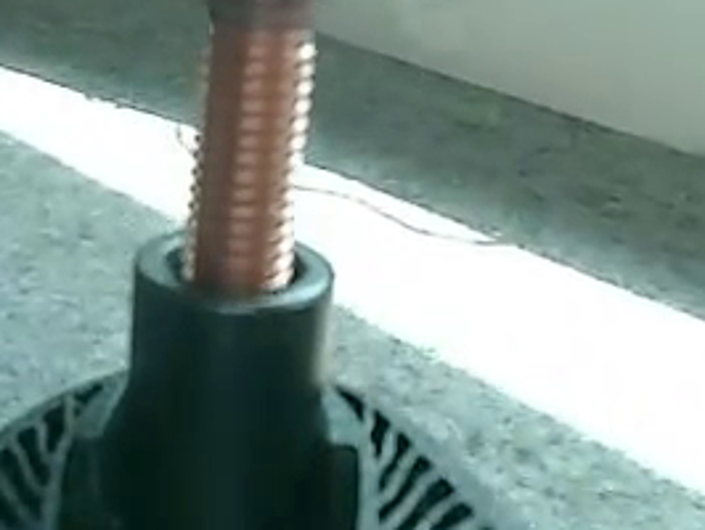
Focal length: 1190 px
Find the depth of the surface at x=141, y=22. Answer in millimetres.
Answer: 604 millimetres
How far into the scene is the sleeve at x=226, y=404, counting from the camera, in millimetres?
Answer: 107 millimetres
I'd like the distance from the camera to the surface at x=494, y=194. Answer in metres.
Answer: 0.47 metres
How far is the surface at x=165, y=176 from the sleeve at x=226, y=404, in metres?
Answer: 0.37 metres
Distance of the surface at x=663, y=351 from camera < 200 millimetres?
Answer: no
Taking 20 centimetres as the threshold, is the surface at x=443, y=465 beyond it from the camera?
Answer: no
